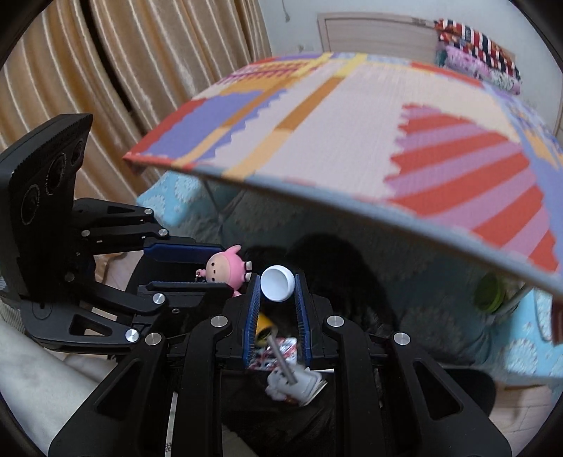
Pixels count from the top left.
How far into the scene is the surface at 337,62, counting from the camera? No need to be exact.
About 34 centimeters

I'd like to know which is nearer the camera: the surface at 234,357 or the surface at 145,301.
The surface at 234,357

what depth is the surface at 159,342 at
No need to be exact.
About 6 centimeters

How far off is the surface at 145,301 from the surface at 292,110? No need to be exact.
About 24 centimeters

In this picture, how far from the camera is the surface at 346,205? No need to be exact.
About 13 centimeters

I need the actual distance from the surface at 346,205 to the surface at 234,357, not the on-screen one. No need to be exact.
About 10 centimeters

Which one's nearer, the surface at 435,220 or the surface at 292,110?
The surface at 435,220

